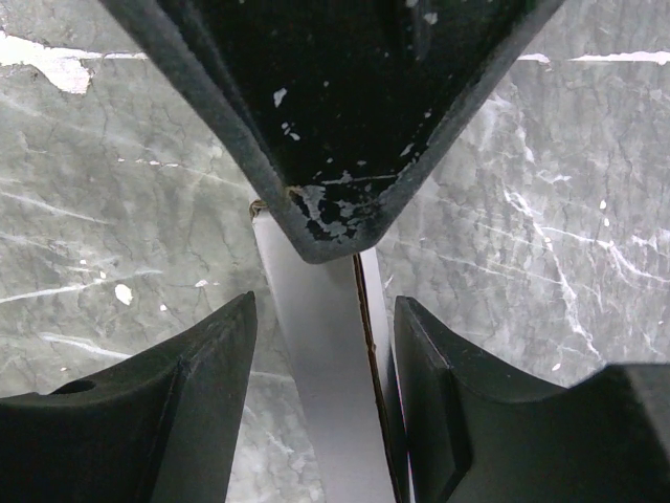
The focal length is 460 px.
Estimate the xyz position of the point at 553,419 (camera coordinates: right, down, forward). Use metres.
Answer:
(0.022, 0.017, 0.044)

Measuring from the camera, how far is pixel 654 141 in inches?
8.86

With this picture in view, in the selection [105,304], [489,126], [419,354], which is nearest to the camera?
[419,354]

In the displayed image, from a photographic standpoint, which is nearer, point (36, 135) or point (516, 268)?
point (36, 135)

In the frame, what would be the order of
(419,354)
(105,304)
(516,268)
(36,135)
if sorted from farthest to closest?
(516,268) > (105,304) > (36,135) > (419,354)

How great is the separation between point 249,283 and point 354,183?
0.441ft

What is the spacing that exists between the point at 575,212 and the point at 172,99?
0.192 m

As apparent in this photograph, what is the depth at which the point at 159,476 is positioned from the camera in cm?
7.1

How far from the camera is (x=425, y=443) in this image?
9.6 cm

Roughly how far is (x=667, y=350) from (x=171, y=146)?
307mm

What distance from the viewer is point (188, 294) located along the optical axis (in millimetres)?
182

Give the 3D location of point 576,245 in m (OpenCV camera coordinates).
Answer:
(0.124, -0.003, 0.231)

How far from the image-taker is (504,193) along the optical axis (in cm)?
20.9

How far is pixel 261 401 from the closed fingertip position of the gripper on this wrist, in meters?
0.082

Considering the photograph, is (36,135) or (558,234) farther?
(558,234)

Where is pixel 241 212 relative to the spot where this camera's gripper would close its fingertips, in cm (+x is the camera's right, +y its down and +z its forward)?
(-3.4, -3.3, 2.9)

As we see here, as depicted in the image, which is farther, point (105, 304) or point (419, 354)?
point (105, 304)

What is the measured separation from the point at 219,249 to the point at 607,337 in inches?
8.82

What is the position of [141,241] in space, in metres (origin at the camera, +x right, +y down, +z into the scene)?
(-0.072, -0.004, 0.171)

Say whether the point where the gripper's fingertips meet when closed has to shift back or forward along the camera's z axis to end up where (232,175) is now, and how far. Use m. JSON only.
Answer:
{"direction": "forward", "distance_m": 0.023}

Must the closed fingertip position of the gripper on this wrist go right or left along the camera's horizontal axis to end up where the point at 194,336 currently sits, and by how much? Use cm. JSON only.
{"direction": "left", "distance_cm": 3.0}

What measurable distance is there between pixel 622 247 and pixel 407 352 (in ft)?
0.616

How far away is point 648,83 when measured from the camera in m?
0.213

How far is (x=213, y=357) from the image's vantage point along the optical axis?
3.91 inches

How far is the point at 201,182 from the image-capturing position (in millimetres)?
170

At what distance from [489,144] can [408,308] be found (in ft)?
0.352

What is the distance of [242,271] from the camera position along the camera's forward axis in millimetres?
185
